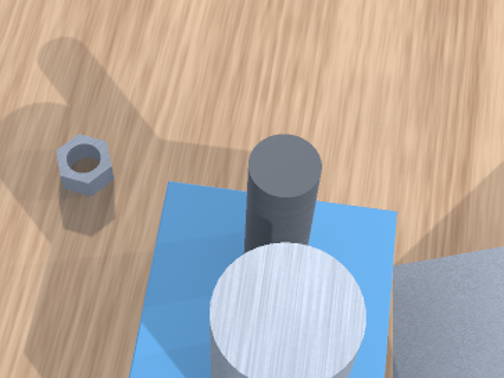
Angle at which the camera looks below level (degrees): 60
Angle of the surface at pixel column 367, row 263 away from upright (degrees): 90
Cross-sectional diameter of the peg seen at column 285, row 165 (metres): 0.019
